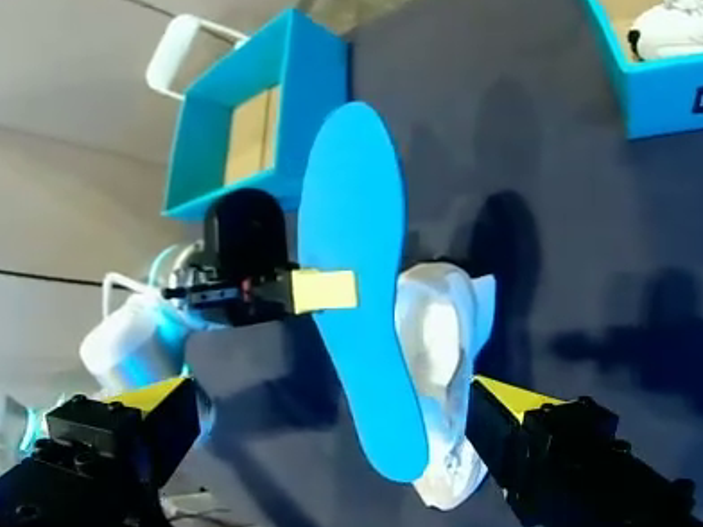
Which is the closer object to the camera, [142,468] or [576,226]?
[142,468]

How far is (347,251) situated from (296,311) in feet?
0.159

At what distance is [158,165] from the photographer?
1794 millimetres

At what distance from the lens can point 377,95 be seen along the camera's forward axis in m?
0.553

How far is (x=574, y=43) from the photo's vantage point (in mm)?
353

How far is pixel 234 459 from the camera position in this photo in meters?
0.702

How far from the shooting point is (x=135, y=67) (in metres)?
1.510

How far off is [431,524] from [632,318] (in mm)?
358

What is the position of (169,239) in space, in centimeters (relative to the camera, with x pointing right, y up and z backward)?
(-89.1, 11.3, -170.1)

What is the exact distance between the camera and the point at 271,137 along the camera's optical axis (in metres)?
0.707

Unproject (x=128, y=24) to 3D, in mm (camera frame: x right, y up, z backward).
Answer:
(-1120, 1204, -1378)

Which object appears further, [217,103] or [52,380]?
[52,380]

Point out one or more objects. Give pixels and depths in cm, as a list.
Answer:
- insole (363, 291): 22.5 cm
- shoe (443, 345): 39.5 cm

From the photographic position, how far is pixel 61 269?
1.236 metres

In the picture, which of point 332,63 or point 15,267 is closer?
point 332,63

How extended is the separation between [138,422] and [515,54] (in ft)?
1.734

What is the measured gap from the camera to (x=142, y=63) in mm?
1529

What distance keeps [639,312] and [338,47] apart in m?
0.605
